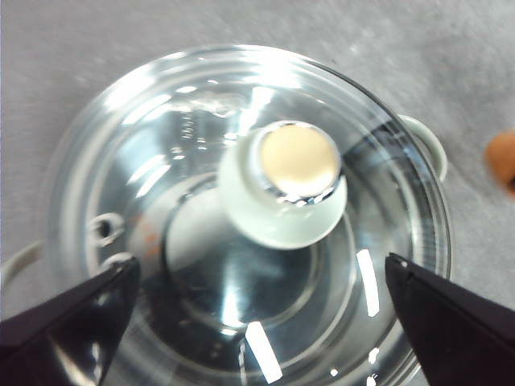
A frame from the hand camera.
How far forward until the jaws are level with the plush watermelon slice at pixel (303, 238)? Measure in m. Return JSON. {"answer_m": null}
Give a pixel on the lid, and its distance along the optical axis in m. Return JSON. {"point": [242, 218], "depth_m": 0.180}
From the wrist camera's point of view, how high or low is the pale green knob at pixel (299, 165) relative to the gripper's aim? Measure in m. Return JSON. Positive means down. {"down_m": -0.024}
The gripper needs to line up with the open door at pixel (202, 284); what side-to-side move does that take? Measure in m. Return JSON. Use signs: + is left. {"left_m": null}
